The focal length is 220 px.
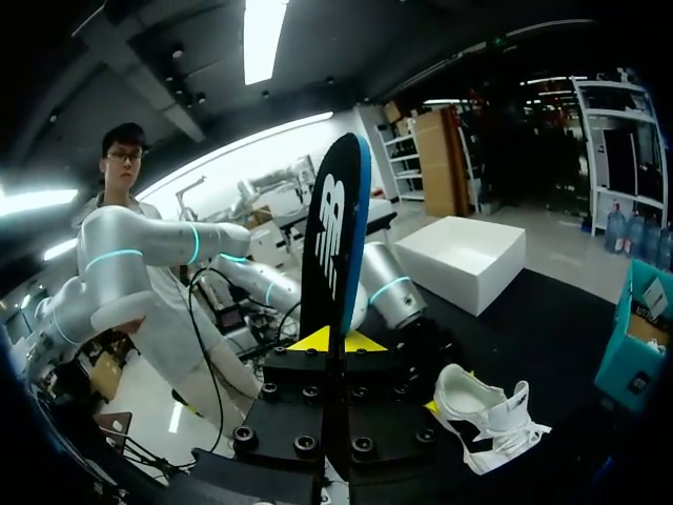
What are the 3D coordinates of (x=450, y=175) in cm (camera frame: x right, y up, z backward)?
(170.7, 111.4, -295.9)

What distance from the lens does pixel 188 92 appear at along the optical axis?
2.247 m

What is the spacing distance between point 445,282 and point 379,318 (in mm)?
232

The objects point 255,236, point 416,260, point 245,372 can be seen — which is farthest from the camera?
point 255,236

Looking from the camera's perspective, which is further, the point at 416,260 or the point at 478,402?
the point at 416,260

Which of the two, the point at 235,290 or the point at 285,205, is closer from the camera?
the point at 235,290

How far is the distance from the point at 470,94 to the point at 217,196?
16.638 feet

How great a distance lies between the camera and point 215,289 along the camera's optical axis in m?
1.878

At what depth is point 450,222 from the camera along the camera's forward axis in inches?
31.46

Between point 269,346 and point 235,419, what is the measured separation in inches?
36.28

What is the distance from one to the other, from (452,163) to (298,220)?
2.461 metres

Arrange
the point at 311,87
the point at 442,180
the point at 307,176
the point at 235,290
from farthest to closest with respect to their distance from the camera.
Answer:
1. the point at 311,87
2. the point at 442,180
3. the point at 235,290
4. the point at 307,176

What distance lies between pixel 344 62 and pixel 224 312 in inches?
183.33

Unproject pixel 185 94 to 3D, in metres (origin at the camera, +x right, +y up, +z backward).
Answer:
(-2.395, 2.419, -2.232)

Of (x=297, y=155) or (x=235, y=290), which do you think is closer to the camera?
(x=235, y=290)

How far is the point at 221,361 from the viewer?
82.3 centimetres

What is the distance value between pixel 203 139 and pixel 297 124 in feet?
6.853

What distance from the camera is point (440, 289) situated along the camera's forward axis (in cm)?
62.8

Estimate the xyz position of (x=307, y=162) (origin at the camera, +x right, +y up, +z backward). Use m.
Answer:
(-0.230, 0.642, -1.573)

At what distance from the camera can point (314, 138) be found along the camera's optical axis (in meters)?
4.558

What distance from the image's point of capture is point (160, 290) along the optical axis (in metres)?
0.645

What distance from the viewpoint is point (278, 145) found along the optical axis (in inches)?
172.31

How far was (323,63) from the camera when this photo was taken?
10.356ft
